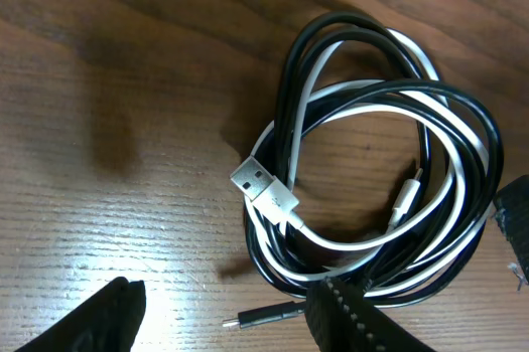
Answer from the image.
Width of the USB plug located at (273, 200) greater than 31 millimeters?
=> no
